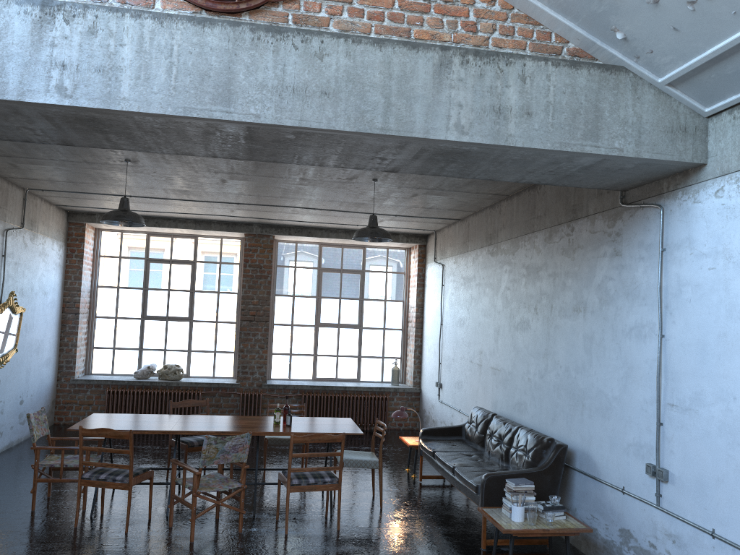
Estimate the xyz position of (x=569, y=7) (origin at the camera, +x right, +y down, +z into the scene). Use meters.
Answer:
(1.37, -1.86, 4.42)

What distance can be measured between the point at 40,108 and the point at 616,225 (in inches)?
189

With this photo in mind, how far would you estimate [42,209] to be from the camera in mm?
10490

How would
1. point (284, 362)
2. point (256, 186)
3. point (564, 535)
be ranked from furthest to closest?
point (284, 362) > point (256, 186) > point (564, 535)

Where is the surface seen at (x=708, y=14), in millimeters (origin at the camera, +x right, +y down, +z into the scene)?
(2039, -1587, 3860)

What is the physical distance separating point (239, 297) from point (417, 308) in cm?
361

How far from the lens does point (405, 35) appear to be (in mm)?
4517

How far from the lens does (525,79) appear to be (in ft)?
14.9

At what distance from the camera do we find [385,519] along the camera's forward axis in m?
6.97

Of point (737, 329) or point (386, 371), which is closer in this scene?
point (737, 329)

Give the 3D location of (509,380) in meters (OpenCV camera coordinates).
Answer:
(1.80, 1.33, 8.27)

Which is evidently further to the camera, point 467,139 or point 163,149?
point 163,149

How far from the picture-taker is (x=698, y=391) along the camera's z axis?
4705mm

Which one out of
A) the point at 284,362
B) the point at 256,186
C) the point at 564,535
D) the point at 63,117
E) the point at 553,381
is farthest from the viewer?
the point at 284,362

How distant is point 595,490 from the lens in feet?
19.9

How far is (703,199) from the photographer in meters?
4.76

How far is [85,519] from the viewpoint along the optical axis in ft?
21.4

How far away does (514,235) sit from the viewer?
834cm

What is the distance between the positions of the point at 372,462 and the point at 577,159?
4.25m

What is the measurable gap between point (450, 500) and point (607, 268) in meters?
3.55

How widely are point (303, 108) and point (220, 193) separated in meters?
5.38

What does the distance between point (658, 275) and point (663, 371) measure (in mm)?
772

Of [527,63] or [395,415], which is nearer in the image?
[527,63]
